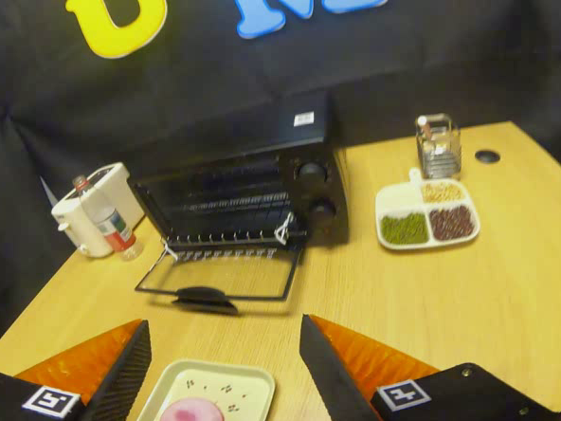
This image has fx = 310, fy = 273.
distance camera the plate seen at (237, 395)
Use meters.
Approx. 0.287 m
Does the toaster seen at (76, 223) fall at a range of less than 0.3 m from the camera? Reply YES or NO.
NO
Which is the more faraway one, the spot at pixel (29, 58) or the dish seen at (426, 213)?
The spot at pixel (29, 58)
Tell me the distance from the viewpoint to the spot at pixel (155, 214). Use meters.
Approx. 0.525 m
